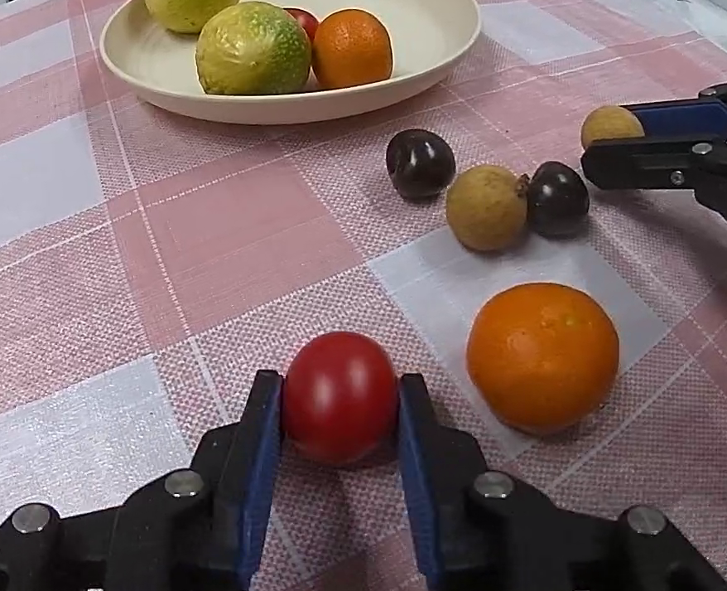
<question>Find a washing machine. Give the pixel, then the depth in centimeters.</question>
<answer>This photo doesn't show any washing machine.</answer>
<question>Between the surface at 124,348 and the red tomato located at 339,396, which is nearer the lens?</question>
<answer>Comparing the red tomato located at 339,396 with the surface at 124,348, the nearer to the camera is the red tomato located at 339,396.</answer>
